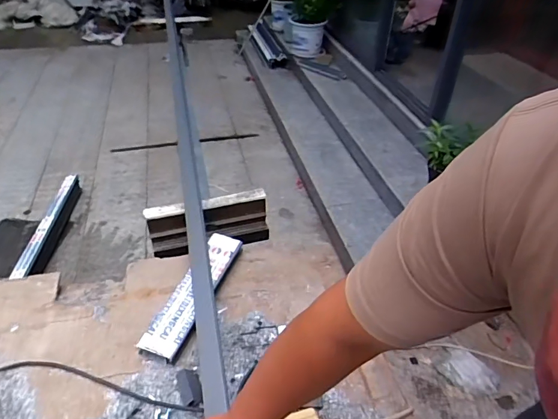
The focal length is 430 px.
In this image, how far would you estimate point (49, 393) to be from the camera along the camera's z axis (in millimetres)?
778

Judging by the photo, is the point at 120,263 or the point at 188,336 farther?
the point at 120,263

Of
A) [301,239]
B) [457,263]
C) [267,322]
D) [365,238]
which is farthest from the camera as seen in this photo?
[301,239]

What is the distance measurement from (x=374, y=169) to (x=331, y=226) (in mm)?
586

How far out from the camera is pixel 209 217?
3.700ft

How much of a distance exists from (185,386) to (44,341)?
0.986ft

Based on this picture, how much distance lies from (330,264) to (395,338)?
66.4cm

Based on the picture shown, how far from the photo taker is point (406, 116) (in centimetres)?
277.3

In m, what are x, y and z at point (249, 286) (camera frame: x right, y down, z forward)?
(-0.067, 0.176, 0.997)

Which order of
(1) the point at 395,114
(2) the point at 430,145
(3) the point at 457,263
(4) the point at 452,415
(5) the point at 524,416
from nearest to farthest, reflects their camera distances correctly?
(3) the point at 457,263 < (5) the point at 524,416 < (4) the point at 452,415 < (2) the point at 430,145 < (1) the point at 395,114

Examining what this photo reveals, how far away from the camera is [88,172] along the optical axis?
272.6 centimetres

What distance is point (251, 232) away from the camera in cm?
118.8

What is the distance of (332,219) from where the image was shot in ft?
7.150

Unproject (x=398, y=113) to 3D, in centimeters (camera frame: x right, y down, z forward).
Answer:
(77.4, -61.9, 280.9)

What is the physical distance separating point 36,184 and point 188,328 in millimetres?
2121

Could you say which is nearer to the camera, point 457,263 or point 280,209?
point 457,263

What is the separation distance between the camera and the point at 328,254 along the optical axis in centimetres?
110.5

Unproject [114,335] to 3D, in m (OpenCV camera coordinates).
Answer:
(-0.328, 0.252, 0.868)

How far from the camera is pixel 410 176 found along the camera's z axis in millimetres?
2320

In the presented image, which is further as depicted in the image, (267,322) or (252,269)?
(252,269)

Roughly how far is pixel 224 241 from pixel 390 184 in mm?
1455

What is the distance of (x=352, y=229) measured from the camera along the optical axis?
6.880 ft

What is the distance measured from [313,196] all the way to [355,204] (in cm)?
27.8
